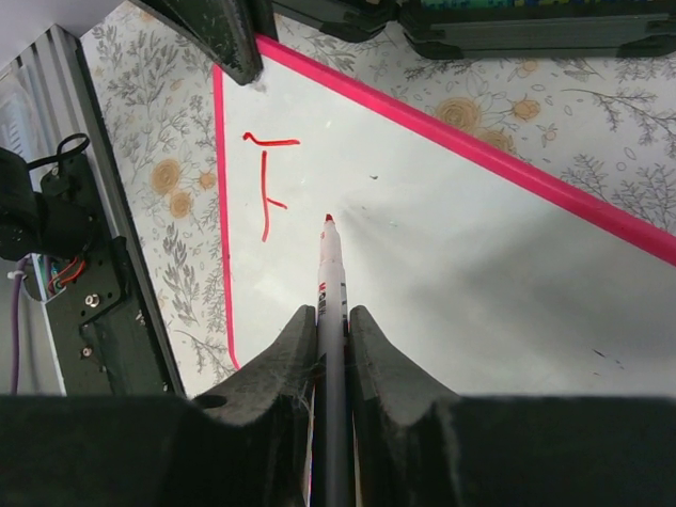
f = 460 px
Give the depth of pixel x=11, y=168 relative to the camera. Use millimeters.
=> About 417 mm.
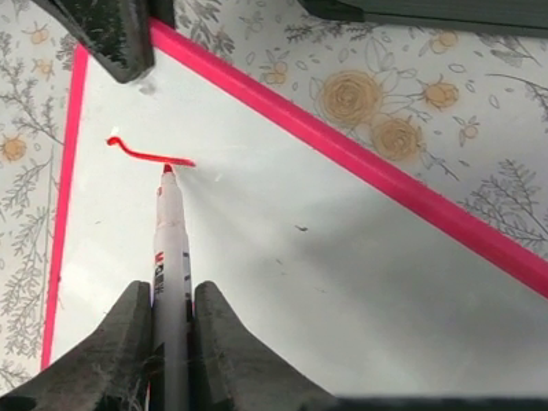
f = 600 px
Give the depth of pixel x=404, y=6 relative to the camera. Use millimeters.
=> About 378 mm.
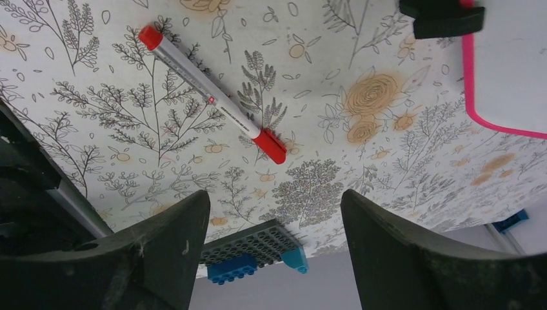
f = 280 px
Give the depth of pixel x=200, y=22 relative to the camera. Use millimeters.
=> About 145 mm.
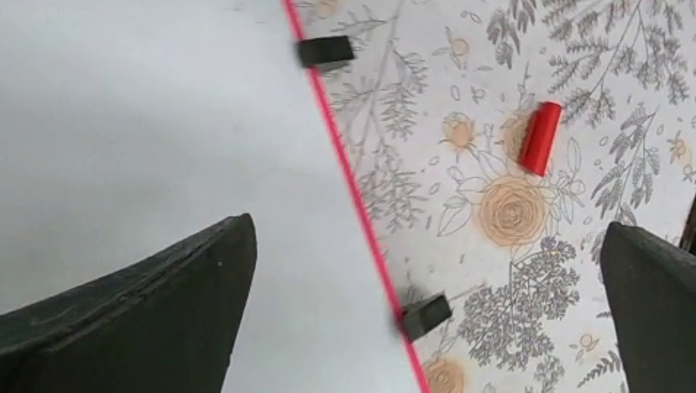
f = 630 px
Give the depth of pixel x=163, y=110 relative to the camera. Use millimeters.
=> About 248 mm.
